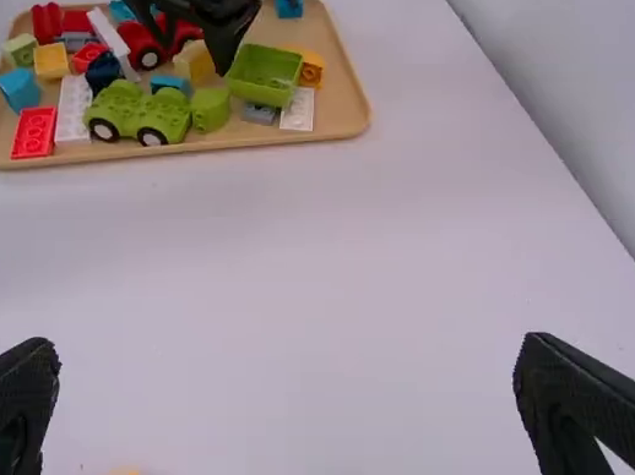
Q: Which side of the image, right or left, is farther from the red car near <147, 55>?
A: right
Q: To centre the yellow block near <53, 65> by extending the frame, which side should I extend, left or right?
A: left
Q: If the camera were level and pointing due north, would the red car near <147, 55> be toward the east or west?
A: west
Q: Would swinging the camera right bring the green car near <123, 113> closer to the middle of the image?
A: no
